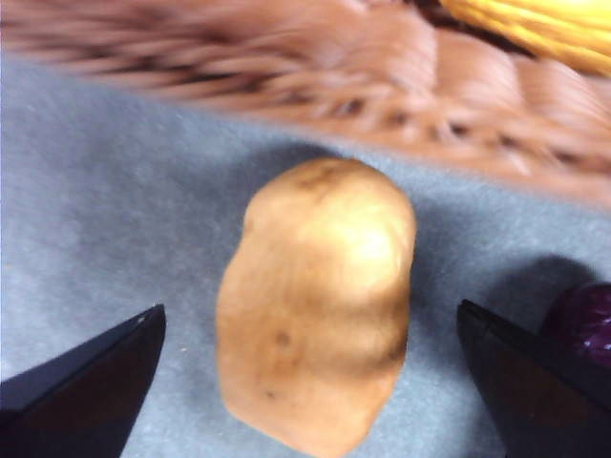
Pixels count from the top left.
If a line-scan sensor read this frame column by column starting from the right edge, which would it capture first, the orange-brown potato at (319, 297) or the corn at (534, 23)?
the corn

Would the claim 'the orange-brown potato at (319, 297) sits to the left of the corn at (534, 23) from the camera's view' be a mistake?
no

